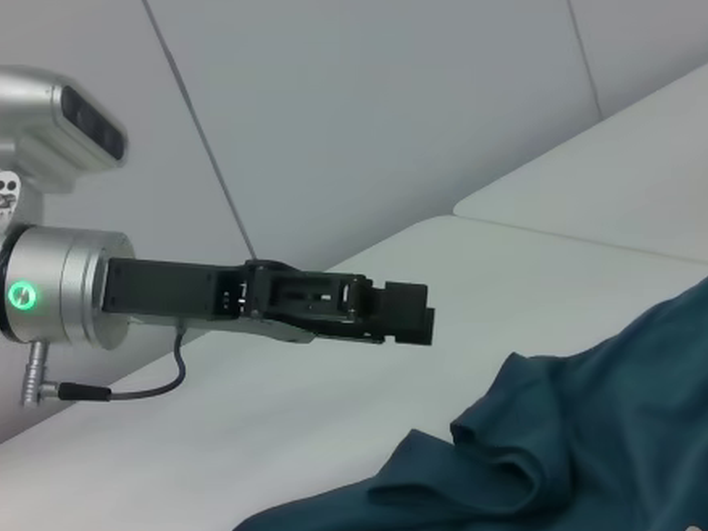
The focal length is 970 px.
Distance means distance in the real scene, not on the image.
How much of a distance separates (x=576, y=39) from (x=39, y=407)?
61.4 cm

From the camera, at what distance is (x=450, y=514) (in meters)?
0.464

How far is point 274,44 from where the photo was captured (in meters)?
0.853

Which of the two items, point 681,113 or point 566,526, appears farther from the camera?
point 681,113

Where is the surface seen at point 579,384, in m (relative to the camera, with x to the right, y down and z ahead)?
(0.113, 0.060, 0.497)

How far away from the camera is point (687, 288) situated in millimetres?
602

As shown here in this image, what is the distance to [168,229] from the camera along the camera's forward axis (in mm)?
857

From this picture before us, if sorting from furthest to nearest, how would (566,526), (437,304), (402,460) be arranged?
(437,304), (402,460), (566,526)

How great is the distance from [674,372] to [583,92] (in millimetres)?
540

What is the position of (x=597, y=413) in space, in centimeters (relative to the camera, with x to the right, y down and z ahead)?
(11.7, 7.1, 47.8)

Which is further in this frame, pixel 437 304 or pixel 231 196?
pixel 231 196

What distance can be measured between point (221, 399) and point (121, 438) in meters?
0.079

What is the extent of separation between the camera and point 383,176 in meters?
0.928

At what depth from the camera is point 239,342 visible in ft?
2.622

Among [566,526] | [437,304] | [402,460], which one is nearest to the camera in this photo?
[566,526]

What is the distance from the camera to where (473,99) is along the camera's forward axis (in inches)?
37.26

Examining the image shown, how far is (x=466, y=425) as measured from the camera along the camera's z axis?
50.3 cm

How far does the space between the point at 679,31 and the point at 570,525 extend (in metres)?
0.735

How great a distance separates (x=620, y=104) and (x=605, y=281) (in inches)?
16.40

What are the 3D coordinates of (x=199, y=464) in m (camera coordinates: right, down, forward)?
(-0.100, 0.128, 0.631)

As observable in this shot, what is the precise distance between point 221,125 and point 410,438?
42.6cm

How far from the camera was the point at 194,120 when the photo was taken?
0.840 meters

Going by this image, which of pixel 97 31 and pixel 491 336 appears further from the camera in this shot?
pixel 97 31
